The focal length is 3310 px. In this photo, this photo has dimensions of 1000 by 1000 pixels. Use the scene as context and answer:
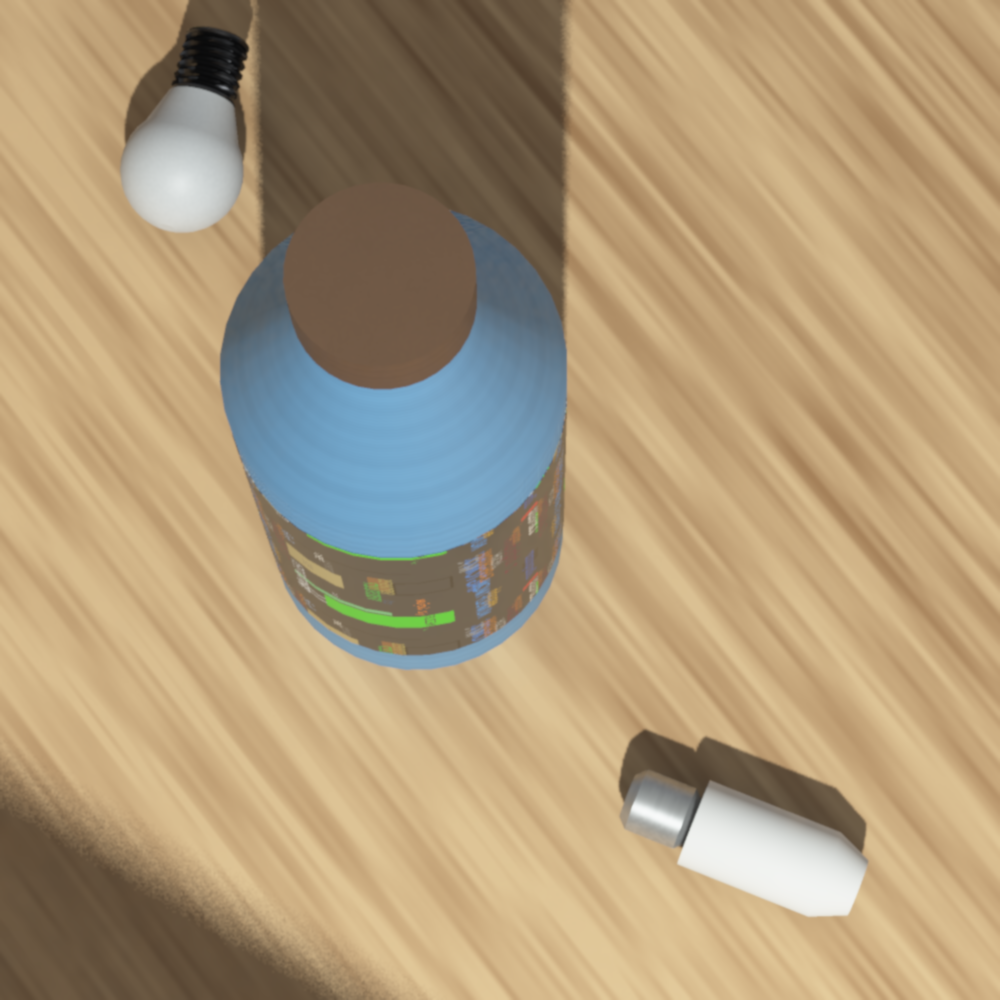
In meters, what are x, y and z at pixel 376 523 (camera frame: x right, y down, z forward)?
(-0.021, 0.004, 0.554)

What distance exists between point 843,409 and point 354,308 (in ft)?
0.63

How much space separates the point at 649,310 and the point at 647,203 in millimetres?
23

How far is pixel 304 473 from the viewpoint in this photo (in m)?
0.55

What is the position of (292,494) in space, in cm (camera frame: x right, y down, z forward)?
(-3.5, -0.1, 55.6)

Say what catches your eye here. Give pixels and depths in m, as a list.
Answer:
- bulb (190,139): 0.670 m

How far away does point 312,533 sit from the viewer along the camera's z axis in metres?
0.57

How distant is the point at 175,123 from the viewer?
672 mm

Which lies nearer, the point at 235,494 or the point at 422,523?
the point at 422,523

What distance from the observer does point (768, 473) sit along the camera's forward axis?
2.223ft

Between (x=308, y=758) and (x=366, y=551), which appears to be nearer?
(x=366, y=551)

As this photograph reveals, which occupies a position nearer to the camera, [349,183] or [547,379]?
[547,379]

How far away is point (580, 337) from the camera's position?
2.248ft

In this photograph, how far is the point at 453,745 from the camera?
2.180ft

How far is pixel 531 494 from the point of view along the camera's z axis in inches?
22.66

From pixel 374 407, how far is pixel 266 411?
2.5 cm

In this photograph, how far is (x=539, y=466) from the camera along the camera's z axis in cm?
56.5
